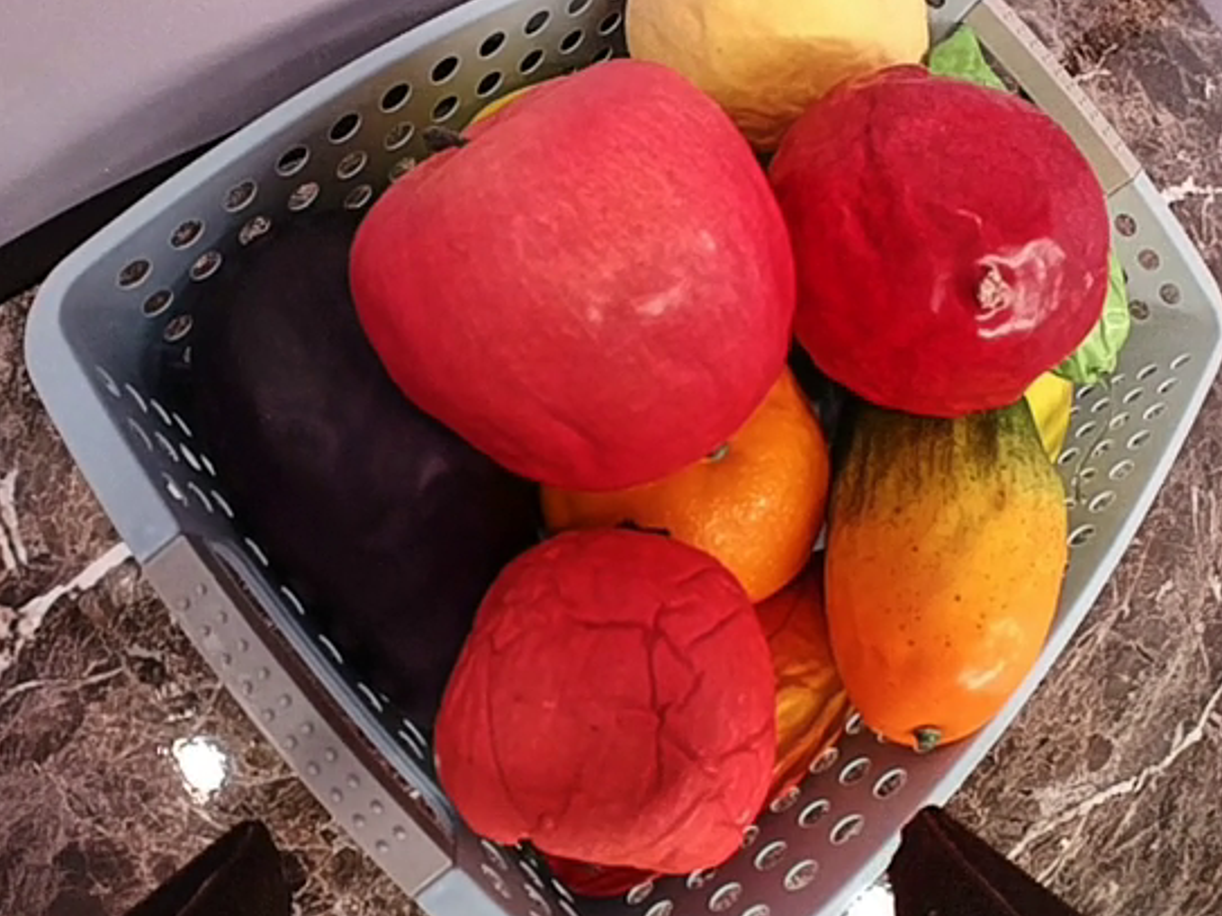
Q: I'm curious how wide the food at pixel [617, 692] is. (in cm) Tell me briefly.
A: Just about 5.8 centimetres.
Q: Between the big red apple at pixel [574, 277] and the basket at pixel [282, 692], what's closest to the camera? Tell me briefly.
A: the big red apple
